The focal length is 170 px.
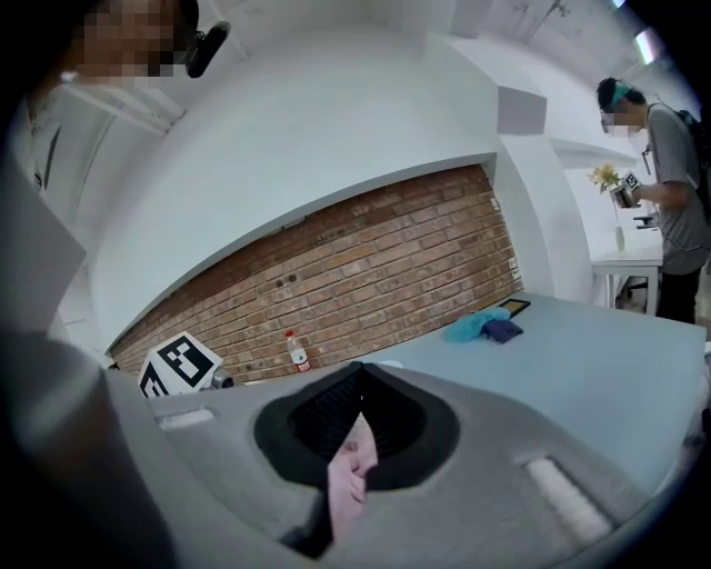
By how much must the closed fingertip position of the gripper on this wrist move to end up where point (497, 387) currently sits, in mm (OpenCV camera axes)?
(330, 201, 182)

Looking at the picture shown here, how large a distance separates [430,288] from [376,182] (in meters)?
0.493

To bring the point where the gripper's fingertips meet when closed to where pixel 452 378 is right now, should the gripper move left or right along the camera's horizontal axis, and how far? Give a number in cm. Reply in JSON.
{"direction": "right", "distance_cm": 26.7}

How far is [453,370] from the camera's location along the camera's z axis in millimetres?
421

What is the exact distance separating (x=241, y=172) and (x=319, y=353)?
2.965ft

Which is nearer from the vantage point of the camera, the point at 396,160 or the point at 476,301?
the point at 396,160

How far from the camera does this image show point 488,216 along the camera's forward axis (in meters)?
0.669

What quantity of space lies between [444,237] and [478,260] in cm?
19.8

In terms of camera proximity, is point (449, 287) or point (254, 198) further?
point (449, 287)

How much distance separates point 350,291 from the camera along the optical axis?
722 mm

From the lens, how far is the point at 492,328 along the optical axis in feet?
1.522

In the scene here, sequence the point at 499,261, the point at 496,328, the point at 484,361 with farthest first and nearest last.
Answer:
the point at 499,261 > the point at 496,328 > the point at 484,361

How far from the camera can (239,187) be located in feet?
1.924

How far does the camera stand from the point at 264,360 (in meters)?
0.762

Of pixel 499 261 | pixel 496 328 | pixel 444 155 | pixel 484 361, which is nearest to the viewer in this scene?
pixel 484 361

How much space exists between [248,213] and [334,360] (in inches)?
29.45

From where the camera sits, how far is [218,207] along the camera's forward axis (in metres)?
0.596

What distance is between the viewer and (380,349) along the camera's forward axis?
72.6 cm

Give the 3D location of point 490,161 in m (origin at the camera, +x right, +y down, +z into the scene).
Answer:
(0.628, -0.564, 0.584)

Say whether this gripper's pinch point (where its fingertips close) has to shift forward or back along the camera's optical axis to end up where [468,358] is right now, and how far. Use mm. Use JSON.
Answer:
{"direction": "forward", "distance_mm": 334}

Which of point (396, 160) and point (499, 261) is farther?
point (499, 261)

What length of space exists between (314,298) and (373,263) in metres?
0.300

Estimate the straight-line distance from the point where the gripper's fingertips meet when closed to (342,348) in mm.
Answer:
685

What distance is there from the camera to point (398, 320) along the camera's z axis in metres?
0.716

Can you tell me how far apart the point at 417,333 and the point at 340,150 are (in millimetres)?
831

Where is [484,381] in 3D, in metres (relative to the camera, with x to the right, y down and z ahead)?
(0.314, 0.257, 0.325)

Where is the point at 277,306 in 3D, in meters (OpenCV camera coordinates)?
(-0.388, 0.127, 0.743)
